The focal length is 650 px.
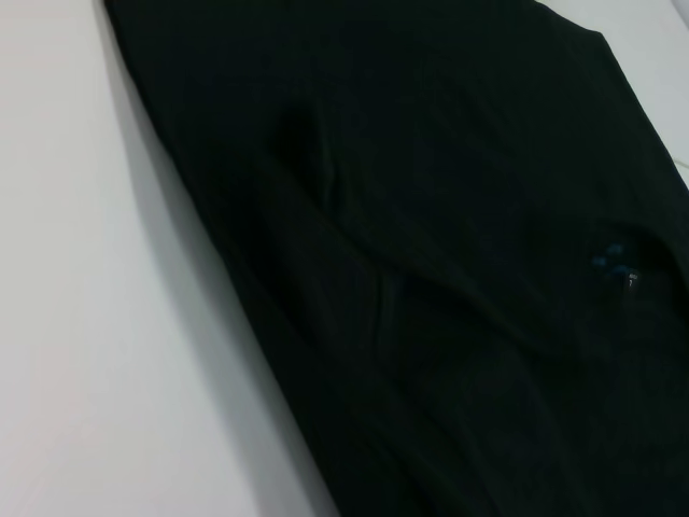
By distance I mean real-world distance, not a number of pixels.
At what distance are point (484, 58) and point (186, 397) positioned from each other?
34.3 centimetres

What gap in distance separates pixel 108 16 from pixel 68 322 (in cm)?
13.4

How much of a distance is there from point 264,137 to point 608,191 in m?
0.285

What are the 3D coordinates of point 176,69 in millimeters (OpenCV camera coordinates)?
(-65, -78, 267)

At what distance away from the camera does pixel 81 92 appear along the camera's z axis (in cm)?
23.1

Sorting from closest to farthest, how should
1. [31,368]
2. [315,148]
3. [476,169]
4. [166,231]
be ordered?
[31,368] < [166,231] < [315,148] < [476,169]

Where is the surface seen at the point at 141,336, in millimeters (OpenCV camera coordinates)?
(-59, 23, 199)

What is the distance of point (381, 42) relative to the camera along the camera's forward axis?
38.0cm

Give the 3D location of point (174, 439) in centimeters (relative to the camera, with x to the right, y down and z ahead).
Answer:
(-4.7, 5.1, 19.0)

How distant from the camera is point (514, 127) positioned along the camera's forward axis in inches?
16.77

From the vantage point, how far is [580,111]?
504 millimetres

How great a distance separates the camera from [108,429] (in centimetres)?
18.0

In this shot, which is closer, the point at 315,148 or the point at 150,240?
the point at 150,240

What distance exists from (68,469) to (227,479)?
0.149ft

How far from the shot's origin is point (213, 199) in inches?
9.61

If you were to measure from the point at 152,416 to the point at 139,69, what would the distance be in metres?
0.135

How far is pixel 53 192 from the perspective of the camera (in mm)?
206

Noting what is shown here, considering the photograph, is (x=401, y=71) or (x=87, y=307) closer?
(x=87, y=307)

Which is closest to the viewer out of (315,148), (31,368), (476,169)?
(31,368)

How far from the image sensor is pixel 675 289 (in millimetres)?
436

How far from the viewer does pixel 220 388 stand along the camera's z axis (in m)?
0.207

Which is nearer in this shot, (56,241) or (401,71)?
(56,241)

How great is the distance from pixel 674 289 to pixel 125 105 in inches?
14.34
